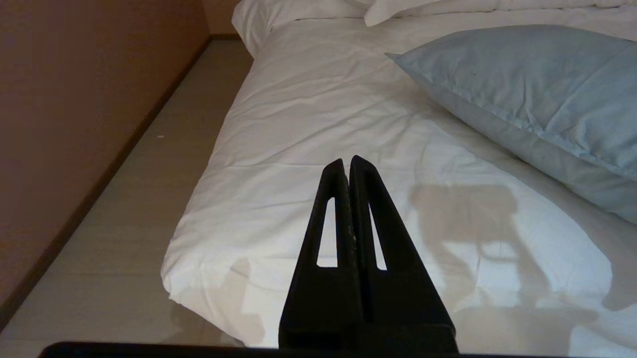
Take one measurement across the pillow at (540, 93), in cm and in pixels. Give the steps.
Physical span ≈ 19.9 cm
Opposite edges: (506, 147), (580, 30)
Span in pixels = √((580 - 506)² + (147 - 30)²) = 138 px
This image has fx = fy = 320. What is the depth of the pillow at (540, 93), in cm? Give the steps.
Distance = focal length · physical span / span in pixels = 320 · 19.9 / 138 = 46.1 cm
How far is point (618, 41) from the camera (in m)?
0.430
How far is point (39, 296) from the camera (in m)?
1.079
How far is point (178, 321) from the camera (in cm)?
100.6
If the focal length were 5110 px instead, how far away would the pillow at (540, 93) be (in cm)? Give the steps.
Distance = focal length · physical span / span in pixels = 5110 · 19.9 / 138 = 736.9 cm
